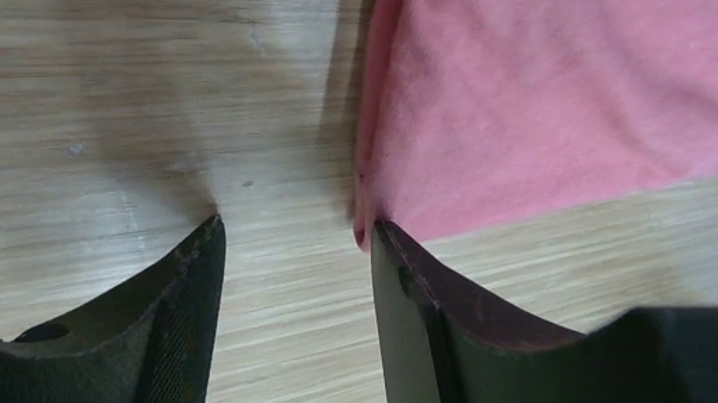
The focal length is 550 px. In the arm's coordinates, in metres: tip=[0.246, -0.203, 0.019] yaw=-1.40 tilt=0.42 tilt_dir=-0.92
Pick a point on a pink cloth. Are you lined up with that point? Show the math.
Pink cloth: pixel (566, 35)
Going straight down, the gripper lands at: (288, 204)
Gap right in the image ≈ 0.074 m
Gap up in the image ≈ 0.044 m
Image right, in the arm's axes = (cos(yaw), sin(yaw)) = (cos(-1.40), sin(-1.40)) = (0.170, -0.985)
Image up, in the arm's axes = (-sin(yaw), cos(yaw)) = (0.985, 0.170)
Move = gap right × image right + gap up × image up = 0.074 × (0.170, -0.985) + 0.044 × (0.985, 0.170) = (0.056, -0.065) m
New position = tip + move = (0.246, -0.203) + (0.056, -0.065) = (0.302, -0.268) m
Length of the move = √(0.056² + (-0.065)²) = 0.086 m
Lined up (within 0.02 m)? 0.086 ≥ 0.02, so no
